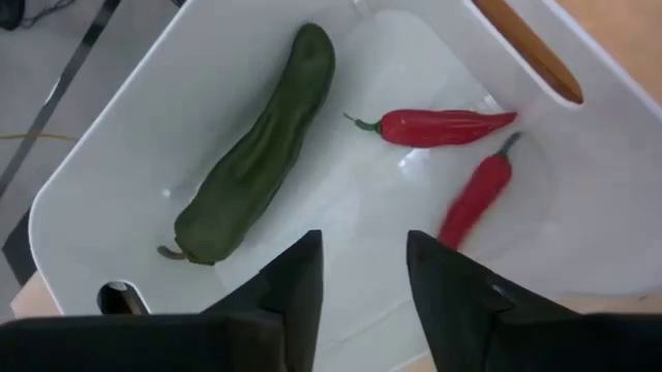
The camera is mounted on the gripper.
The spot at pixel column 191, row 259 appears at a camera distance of 7 inches.
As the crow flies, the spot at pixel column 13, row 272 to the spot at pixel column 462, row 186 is 91 inches.
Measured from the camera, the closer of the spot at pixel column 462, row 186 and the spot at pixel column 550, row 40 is the spot at pixel column 550, row 40.
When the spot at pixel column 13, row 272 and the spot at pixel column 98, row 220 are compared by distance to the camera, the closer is the spot at pixel column 98, row 220.
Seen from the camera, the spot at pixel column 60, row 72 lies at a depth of 60 inches.
